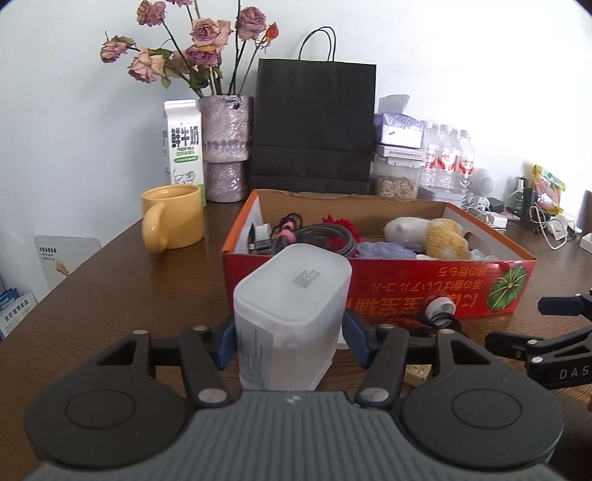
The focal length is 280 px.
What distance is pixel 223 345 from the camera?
10.0 centimetres

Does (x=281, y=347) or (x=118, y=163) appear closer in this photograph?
(x=281, y=347)

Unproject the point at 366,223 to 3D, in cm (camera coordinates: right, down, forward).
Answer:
(11.6, -3.8, 43.0)

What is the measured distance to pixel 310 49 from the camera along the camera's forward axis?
54.1cm

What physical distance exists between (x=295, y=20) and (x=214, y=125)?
1.156 ft

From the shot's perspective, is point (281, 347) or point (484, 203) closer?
point (281, 347)

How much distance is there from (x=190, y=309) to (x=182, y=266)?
9.4cm

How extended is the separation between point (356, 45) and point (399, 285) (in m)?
0.623

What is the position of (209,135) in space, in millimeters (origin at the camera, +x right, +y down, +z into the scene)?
(-175, -231, 524)

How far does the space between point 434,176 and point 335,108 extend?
30.6 centimetres

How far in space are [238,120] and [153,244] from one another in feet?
1.110

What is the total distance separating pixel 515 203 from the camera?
0.653 metres

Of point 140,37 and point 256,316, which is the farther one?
point 140,37

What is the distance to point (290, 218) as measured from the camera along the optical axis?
324 mm

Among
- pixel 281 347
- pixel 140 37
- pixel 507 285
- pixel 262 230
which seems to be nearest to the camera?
pixel 281 347

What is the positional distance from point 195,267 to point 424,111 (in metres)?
0.655

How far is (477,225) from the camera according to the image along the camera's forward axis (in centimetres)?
33.3

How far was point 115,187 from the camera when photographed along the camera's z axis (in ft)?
2.267

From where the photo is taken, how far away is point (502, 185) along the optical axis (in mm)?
664

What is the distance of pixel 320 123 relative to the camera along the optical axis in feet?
1.735

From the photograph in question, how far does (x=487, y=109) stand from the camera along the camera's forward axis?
0.577 m

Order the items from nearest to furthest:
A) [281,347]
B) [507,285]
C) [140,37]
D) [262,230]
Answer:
1. [281,347]
2. [507,285]
3. [262,230]
4. [140,37]

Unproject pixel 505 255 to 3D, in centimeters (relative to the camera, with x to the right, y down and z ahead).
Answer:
(26.2, 1.1, 26.8)
